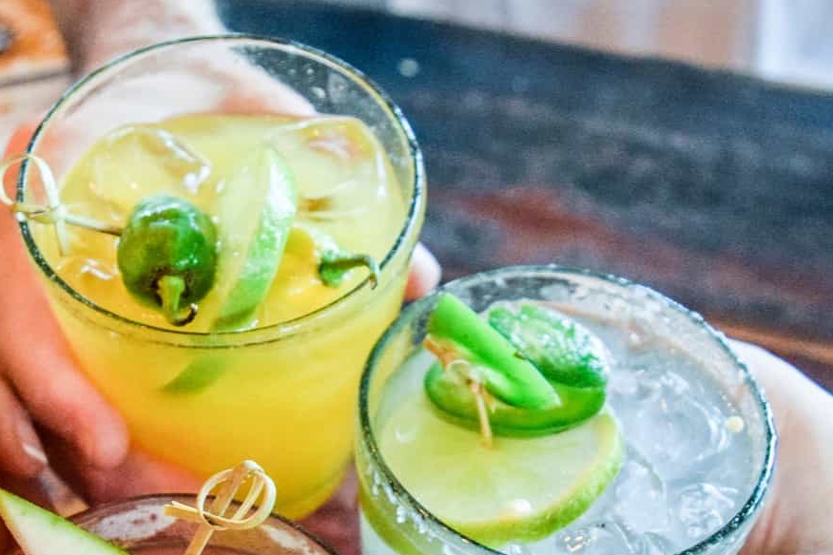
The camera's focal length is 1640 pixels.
| the spot at pixel column 247, row 85 depth from viewpoint | 15.6 inches |
| the lime wedge in drink at column 243, row 252 vs the spot at pixel column 484, row 64 nearer | the lime wedge in drink at column 243, row 252 |
| distance from camera to the spot at pixel column 368, row 220 | 14.3 inches |
